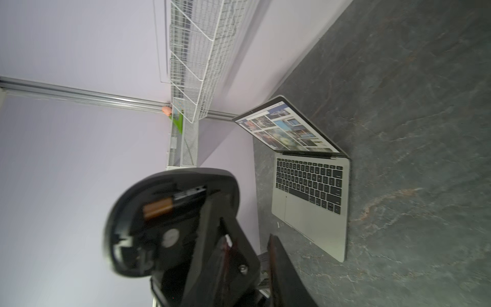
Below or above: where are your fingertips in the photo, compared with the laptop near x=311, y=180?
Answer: In the photo, the fingertips are below the laptop near x=311, y=180.
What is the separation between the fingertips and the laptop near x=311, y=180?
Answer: The separation between the fingertips and the laptop near x=311, y=180 measures 16.5 inches.
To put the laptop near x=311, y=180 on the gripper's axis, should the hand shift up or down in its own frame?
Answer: In the gripper frame, pointing straight at the laptop near x=311, y=180 requires the gripper to move down.
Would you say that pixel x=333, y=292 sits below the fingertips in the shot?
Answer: Yes.
